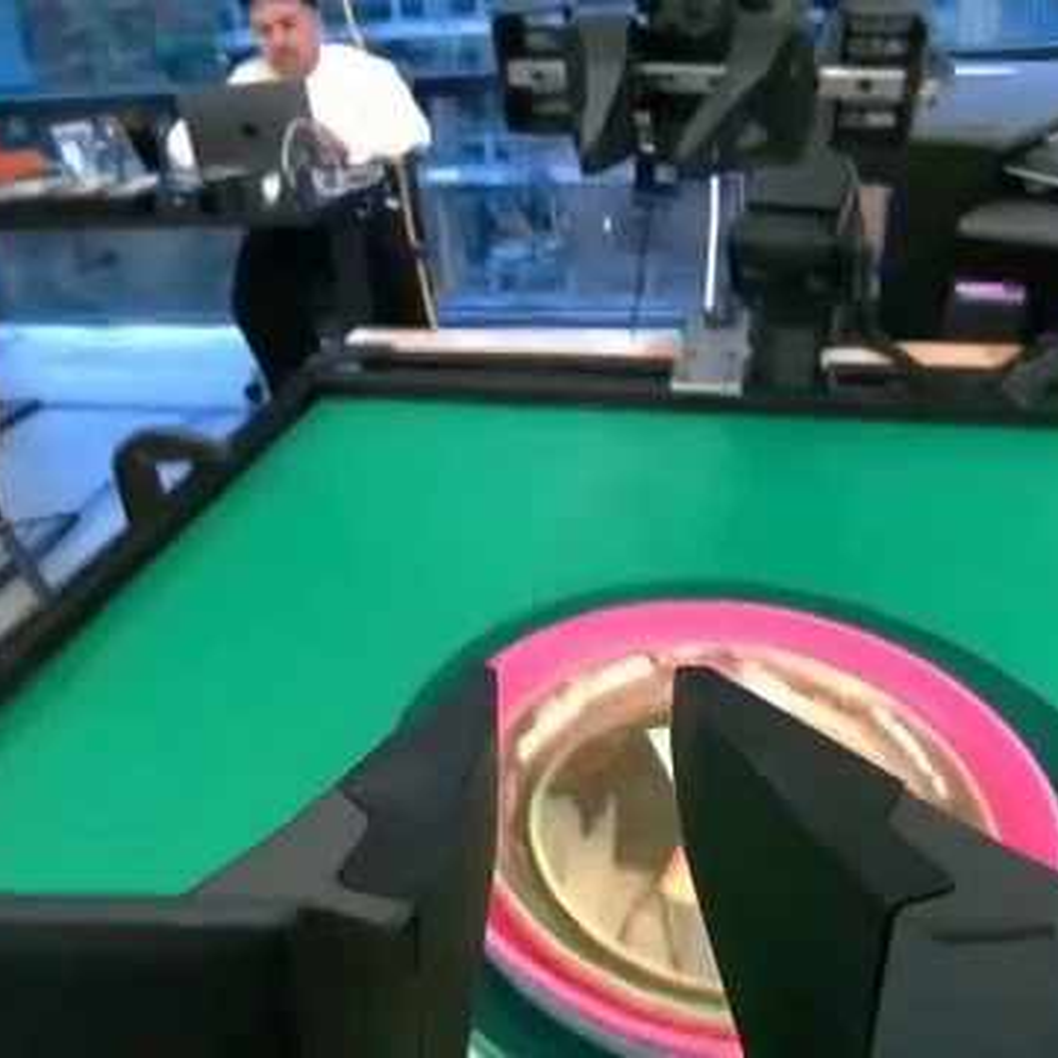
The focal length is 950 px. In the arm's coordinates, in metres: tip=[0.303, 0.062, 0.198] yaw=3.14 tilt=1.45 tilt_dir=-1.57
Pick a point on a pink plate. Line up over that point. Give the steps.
Pink plate: pixel (1015, 768)
Where the gripper would land: below the picture
Gap right in the picture ≈ 0.152 m
Gap up in the picture ≈ 0.147 m
Picture right, in the arm's axes = (cos(yaw), sin(yaw)) = (cos(3.14), sin(3.14)) = (-1.000, 0.002)
Picture up, in the arm's axes = (-sin(yaw), cos(yaw)) = (-0.002, -1.000)
Move = gap right · picture right + gap up · picture up = 0.152 · (-1.000, 0.002) + 0.147 · (-0.002, -1.000) = (-0.152, -0.147) m
Goal = tip + move = (0.303, 0.062) + (-0.152, -0.147) = (0.151, -0.085) m
Length of the move = √((-0.152)² + (-0.147)²) = 0.211 m
Already lined up (within 0.02 m)? 0.211 ≥ 0.02, so no
